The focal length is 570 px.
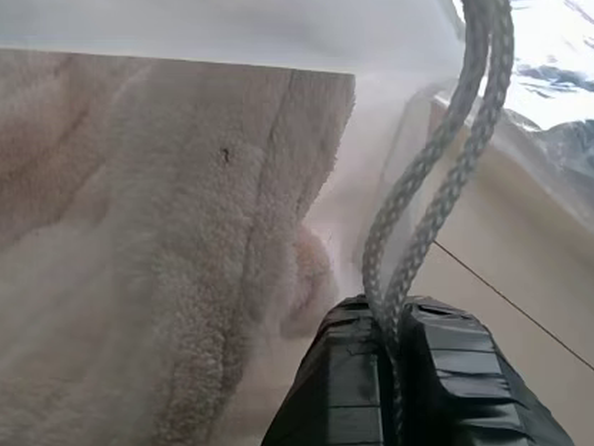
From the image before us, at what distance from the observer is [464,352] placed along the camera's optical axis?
2.67 inches

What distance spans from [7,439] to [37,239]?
4.4cm

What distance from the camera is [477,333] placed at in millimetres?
71

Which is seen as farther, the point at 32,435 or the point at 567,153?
the point at 567,153

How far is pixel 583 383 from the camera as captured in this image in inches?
7.63

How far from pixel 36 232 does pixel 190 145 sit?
43 millimetres

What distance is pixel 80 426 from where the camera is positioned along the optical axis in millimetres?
67

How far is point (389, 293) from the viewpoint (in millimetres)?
74

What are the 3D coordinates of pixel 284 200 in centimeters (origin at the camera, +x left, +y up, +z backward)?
(0.2, 0.3, -8.6)

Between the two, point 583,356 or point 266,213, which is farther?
point 583,356

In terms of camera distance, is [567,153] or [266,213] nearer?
[266,213]

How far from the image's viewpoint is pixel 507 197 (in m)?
0.260

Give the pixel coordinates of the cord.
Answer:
(441, 192)

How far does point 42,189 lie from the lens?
116mm

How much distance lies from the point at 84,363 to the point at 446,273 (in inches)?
6.35

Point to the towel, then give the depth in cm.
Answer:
(47,392), 7.2 cm

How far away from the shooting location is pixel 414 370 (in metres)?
0.069

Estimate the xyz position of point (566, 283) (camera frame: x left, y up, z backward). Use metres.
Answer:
(-0.114, -0.026, -0.231)

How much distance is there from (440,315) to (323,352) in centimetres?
1.7
